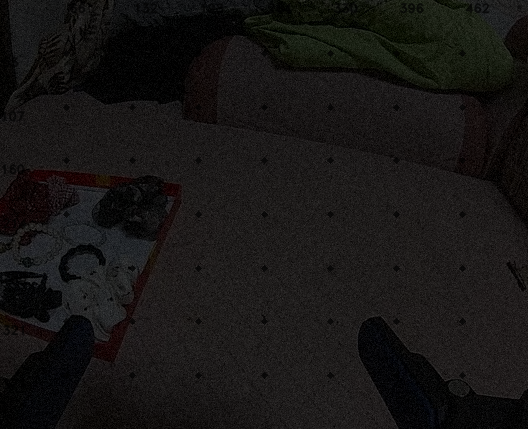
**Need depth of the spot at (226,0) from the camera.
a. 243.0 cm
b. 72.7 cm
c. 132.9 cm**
b. 72.7 cm

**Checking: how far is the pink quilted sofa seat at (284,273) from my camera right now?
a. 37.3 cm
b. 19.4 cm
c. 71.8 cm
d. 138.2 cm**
a. 37.3 cm

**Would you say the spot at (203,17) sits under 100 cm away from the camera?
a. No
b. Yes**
b. Yes

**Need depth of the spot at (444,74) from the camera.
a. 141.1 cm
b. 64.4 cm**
b. 64.4 cm

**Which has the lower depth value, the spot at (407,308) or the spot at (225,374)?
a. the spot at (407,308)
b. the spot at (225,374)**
b. the spot at (225,374)

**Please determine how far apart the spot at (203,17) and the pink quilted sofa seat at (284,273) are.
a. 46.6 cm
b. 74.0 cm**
b. 74.0 cm

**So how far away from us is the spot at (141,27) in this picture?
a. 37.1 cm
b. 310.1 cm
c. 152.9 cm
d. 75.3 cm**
d. 75.3 cm

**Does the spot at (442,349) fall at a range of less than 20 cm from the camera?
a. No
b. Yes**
a. No

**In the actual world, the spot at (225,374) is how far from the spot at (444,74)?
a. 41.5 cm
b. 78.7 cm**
b. 78.7 cm

